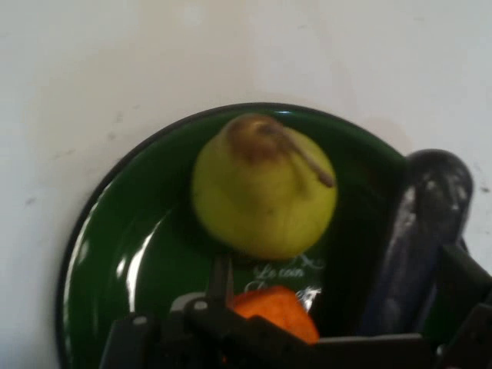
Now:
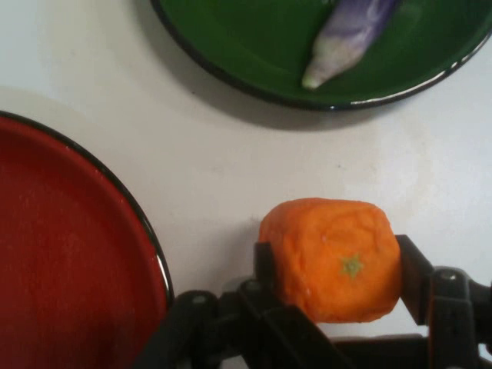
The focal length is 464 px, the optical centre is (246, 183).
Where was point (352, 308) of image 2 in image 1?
out of view
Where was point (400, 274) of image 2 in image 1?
out of view
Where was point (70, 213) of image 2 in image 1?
out of view
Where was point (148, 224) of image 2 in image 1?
out of view
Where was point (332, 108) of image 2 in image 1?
out of view
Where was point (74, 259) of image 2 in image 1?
out of view
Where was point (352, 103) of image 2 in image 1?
out of view
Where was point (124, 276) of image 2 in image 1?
out of view
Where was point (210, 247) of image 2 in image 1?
out of view
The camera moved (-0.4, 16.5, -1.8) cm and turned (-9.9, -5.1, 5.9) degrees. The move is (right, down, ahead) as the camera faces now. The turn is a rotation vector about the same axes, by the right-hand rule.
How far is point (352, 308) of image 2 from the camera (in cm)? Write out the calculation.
In image 1: out of view, so can't triangulate
Depth ≈ 15.7 cm
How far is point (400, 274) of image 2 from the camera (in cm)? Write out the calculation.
In image 1: out of view, so can't triangulate
Depth ≈ 16.3 cm
